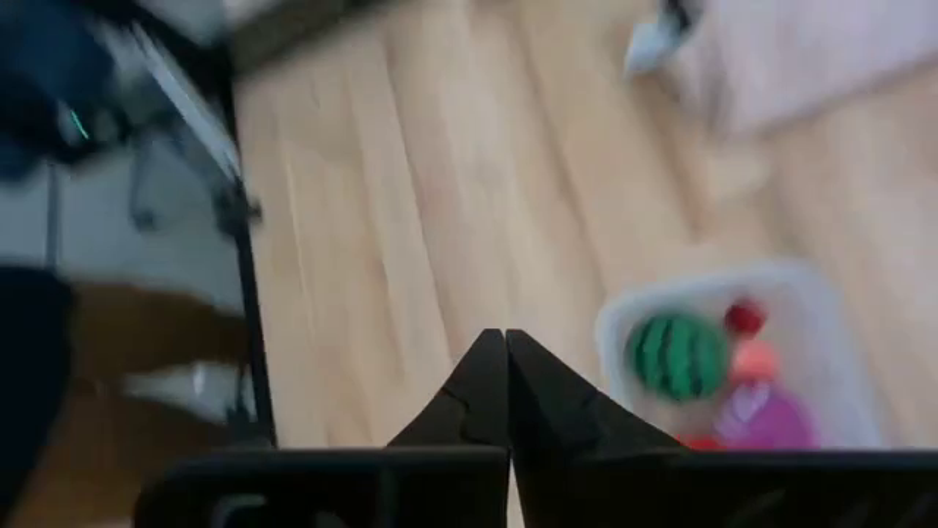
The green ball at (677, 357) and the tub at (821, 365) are 10.6 cm apart.
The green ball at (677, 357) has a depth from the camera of 27.7 cm.
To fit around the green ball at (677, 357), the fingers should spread 6.0 cm.
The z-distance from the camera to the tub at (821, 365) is 30.1 cm.
